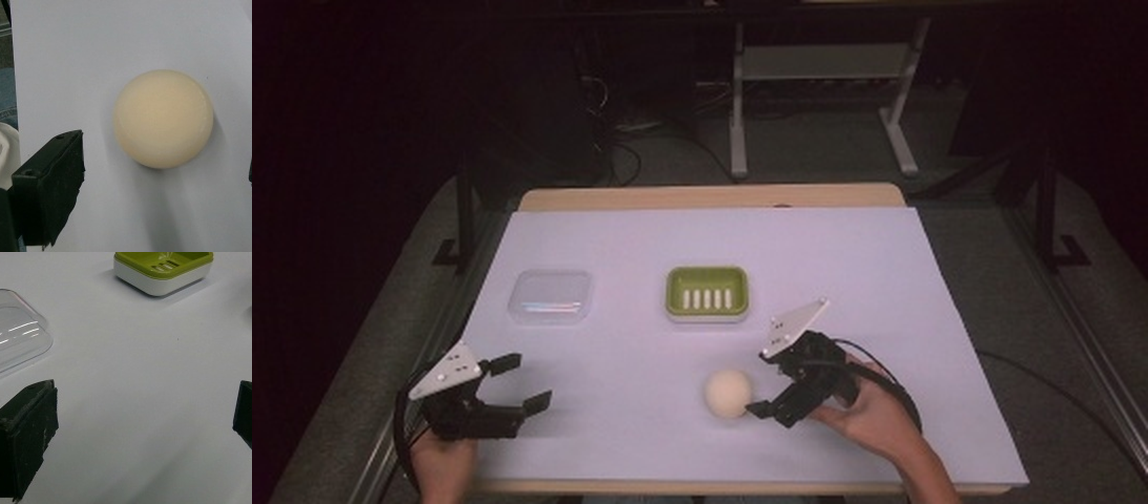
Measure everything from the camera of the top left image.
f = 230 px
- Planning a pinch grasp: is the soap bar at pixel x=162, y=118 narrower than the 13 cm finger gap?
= Yep.
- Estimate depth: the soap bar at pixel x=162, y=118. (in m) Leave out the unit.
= 0.139
